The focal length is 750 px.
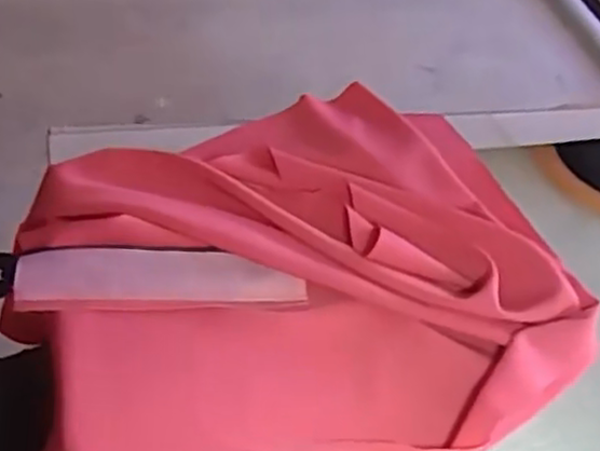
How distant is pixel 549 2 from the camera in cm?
221.3

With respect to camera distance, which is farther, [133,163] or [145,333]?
[133,163]

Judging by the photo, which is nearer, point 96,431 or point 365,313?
point 96,431

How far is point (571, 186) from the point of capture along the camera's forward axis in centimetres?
62.8

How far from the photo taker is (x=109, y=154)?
1.780 feet

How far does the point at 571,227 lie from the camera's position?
629mm

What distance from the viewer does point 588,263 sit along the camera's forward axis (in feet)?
2.062

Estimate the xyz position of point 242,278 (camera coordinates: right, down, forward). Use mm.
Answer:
(-38, 35, 486)

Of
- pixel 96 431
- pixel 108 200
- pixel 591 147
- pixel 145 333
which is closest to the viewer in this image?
pixel 96 431

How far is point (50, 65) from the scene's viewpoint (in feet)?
5.452

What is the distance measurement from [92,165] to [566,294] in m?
0.333

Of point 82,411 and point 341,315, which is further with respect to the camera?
point 341,315

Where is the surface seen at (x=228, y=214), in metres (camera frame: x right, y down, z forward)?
(-0.050, -0.008, 0.512)

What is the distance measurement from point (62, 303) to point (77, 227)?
0.057 metres

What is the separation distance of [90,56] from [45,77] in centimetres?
11.9

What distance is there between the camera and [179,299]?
469mm

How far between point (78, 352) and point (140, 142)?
0.637 feet

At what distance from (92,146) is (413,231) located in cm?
24.6

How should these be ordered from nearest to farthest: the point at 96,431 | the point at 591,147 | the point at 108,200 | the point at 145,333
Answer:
the point at 96,431
the point at 145,333
the point at 108,200
the point at 591,147

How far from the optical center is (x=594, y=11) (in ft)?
7.348

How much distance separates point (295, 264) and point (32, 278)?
0.169 meters

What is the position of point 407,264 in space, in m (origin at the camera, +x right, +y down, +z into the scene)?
(0.070, 0.026, 0.502)

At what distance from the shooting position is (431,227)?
52.3 cm
